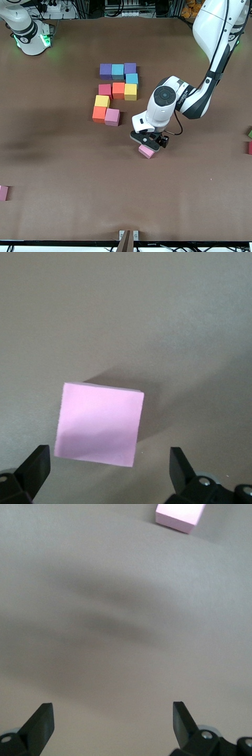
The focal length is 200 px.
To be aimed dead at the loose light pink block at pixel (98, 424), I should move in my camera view up.
